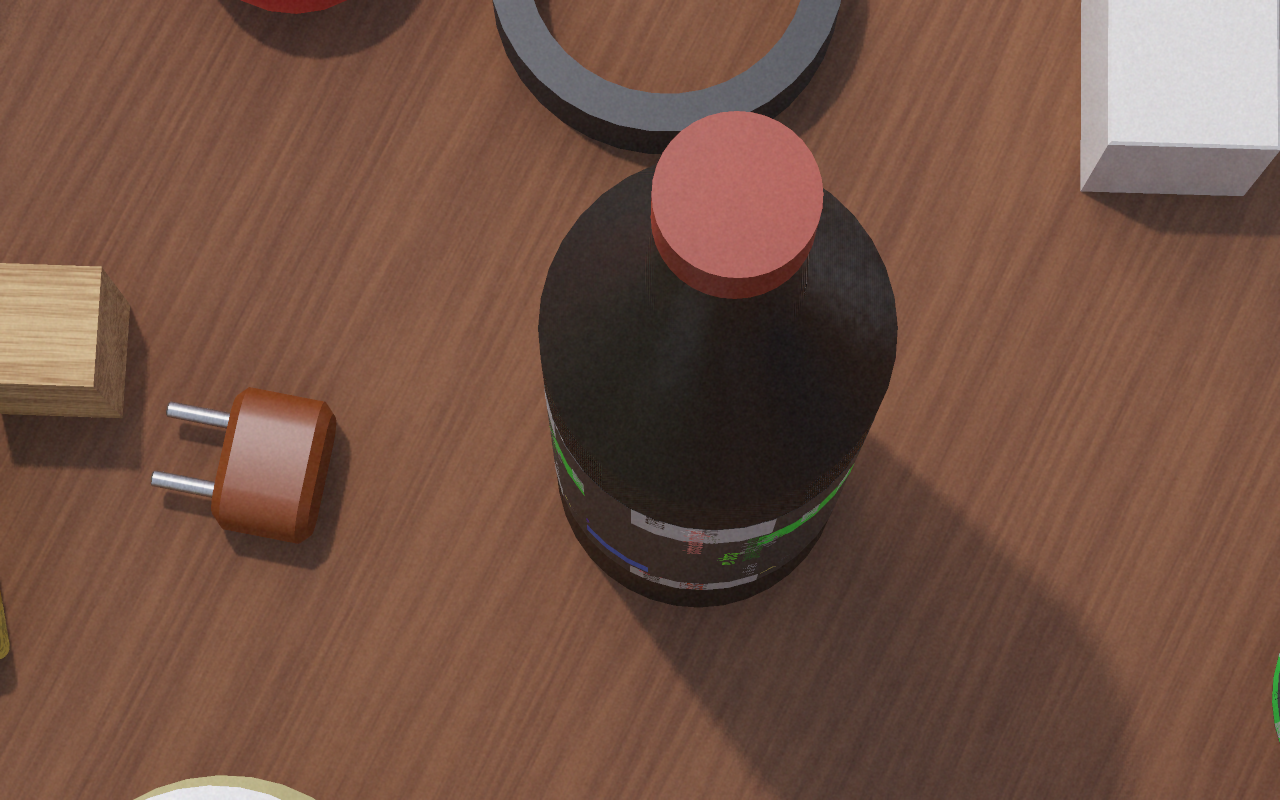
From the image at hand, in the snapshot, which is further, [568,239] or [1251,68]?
[1251,68]

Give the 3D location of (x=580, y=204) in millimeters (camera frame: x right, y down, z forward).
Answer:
(-16, -54, 847)

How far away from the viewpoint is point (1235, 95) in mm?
801

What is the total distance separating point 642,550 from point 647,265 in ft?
0.54

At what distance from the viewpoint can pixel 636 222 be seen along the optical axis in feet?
2.03

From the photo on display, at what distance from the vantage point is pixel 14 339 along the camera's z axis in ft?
2.60

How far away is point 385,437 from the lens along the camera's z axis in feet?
2.74

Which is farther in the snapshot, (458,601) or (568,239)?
(458,601)

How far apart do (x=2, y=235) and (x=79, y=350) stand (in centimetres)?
7.0

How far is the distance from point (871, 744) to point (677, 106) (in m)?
0.18

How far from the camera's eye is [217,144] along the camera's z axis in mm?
850

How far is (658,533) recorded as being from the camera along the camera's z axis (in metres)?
0.70

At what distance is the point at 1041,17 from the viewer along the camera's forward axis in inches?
33.77

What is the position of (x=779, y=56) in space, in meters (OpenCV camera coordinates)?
(0.038, -0.092, 0.830)

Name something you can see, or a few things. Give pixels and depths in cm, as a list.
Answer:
- plug (263, 463): 80.8 cm

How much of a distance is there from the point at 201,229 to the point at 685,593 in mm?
170

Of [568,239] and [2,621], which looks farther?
[2,621]

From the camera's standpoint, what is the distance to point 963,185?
849 millimetres
